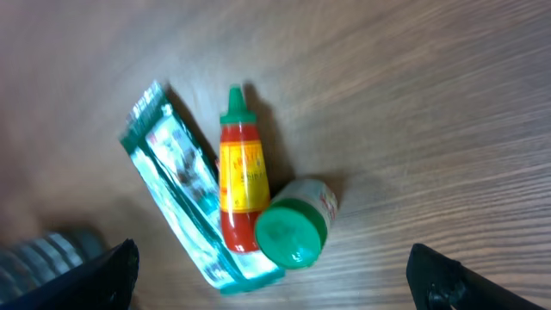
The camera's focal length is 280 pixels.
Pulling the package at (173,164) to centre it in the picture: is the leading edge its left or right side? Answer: right
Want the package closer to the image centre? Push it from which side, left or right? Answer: left
